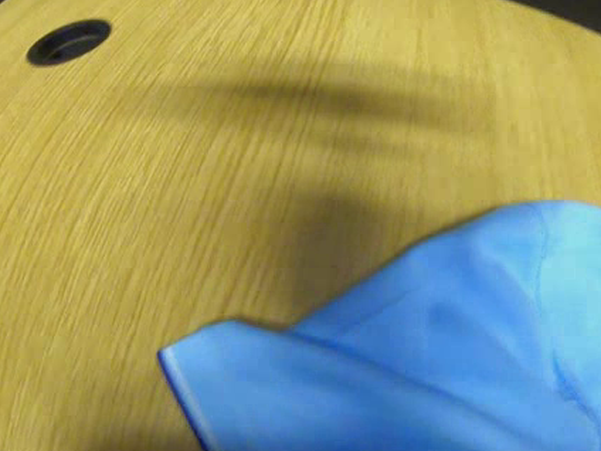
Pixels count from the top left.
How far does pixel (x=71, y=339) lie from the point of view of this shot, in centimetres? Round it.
About 15 centimetres.
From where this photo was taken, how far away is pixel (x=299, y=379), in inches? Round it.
About 6 inches.
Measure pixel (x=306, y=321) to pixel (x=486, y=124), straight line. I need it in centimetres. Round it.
About 14 centimetres.
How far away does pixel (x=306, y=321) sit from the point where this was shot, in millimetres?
About 153 millimetres.
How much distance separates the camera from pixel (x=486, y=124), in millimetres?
About 206 millimetres.
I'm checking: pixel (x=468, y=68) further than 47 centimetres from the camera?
No.
